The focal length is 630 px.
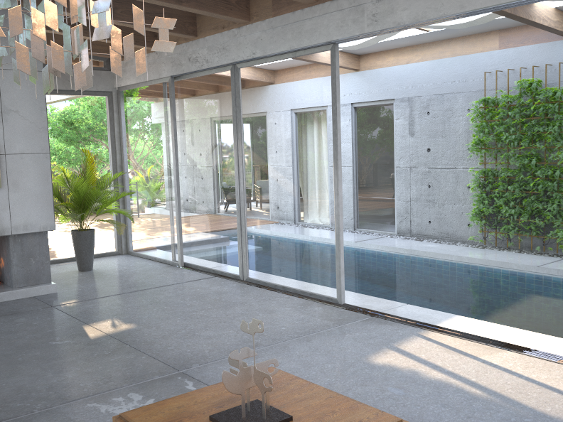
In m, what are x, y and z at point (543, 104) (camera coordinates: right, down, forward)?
(3.69, -1.50, 8.75)

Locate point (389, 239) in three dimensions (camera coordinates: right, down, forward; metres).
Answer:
(1.92, 0.50, 11.12)

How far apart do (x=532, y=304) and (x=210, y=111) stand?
4659 mm

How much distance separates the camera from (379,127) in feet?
38.3

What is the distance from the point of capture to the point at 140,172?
9998mm

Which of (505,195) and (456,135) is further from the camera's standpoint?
(456,135)

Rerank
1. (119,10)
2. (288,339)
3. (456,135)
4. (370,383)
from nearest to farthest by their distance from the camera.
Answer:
(370,383), (288,339), (119,10), (456,135)

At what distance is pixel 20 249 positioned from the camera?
7700mm

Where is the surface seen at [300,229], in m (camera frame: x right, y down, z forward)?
(0.21, 0.21, 7.15)

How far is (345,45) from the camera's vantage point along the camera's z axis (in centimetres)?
1034

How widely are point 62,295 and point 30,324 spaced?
4.19 ft

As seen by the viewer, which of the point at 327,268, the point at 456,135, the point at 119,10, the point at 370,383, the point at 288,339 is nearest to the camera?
the point at 370,383

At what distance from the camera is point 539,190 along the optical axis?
8941mm

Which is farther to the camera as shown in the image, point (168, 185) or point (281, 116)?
point (168, 185)

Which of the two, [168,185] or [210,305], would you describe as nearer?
[210,305]

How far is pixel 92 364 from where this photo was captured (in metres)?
5.14

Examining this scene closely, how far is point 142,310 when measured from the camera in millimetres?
6828

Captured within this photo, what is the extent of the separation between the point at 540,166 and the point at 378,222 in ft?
11.9

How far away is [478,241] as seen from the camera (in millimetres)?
10104

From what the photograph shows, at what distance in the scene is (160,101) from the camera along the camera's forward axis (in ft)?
30.5

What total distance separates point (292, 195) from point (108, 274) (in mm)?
3242

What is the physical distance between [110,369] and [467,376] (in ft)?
8.97

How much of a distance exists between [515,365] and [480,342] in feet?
1.85
